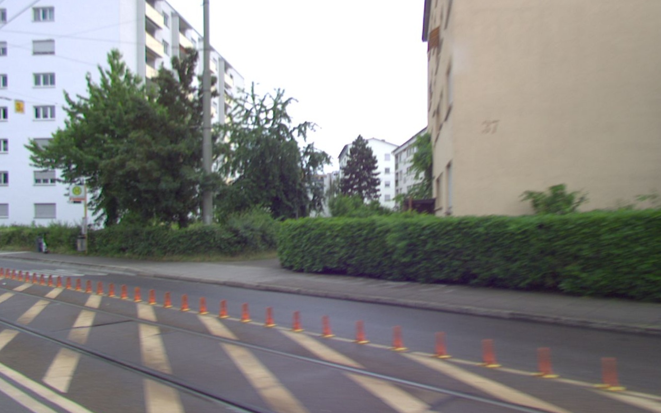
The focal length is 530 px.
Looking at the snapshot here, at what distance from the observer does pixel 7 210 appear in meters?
46.2

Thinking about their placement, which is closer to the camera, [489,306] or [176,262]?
[489,306]

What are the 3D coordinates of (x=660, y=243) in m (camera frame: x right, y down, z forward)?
(5.79, 0.64, 9.15)

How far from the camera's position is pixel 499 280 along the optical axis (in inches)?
448

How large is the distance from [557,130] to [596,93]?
1.26 meters

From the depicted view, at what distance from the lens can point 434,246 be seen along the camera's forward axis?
40.1 feet

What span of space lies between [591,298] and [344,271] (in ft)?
22.1

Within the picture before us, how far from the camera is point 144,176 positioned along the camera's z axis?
22700 millimetres

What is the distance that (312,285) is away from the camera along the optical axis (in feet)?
42.7

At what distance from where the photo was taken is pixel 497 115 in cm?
1299

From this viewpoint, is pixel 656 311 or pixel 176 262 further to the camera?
pixel 176 262

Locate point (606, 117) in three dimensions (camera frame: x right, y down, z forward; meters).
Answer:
(6.62, -2.07, 12.62)

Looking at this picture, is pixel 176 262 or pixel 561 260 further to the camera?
pixel 176 262

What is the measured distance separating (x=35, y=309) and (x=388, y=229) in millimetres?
7621

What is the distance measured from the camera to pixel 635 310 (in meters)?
8.72

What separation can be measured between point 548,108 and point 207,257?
14.4m

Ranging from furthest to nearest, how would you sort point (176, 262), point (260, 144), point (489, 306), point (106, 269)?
point (260, 144), point (176, 262), point (106, 269), point (489, 306)

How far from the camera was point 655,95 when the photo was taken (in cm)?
1246

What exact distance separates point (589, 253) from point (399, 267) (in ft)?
14.8

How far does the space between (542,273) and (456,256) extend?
198 centimetres

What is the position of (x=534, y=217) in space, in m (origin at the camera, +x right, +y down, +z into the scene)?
(4.53, 0.24, 11.64)

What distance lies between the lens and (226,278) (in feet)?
50.8

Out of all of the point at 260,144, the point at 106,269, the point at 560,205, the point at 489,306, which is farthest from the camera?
the point at 260,144
